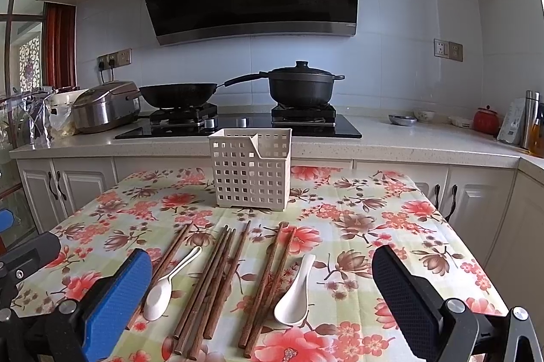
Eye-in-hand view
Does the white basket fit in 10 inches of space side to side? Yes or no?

yes

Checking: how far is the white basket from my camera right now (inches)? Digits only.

19.2

